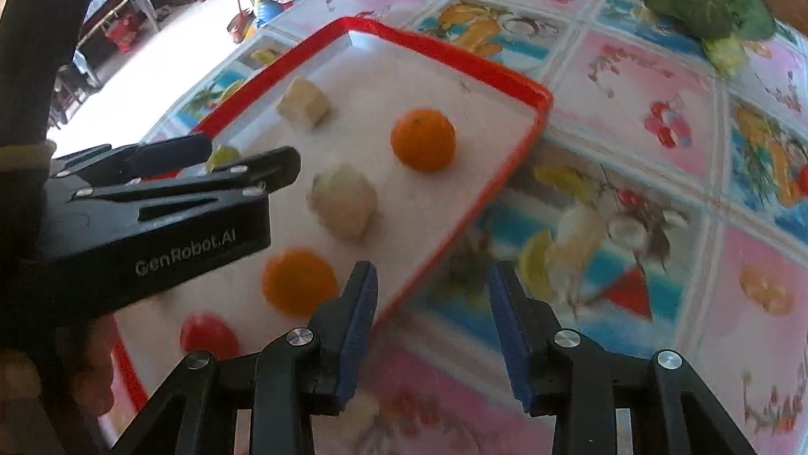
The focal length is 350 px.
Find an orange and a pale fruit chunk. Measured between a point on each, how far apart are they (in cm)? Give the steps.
Orange: at (424, 144), depth ~ 18.6 cm
Pale fruit chunk: at (344, 198), depth ~ 16.7 cm
Gap across the image ~ 4.7 cm
Depth gap = 18.6 - 16.7 = 1.9 cm
Distance = sqrt(gap across the image**2 + depth gap**2) = sqrt(4.7**2 + 1.9**2) = 5.1 cm
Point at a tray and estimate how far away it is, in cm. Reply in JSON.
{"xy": [376, 71], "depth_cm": 26.4}
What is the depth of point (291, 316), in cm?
14.8
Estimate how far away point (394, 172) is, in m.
0.207
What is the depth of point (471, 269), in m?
0.170
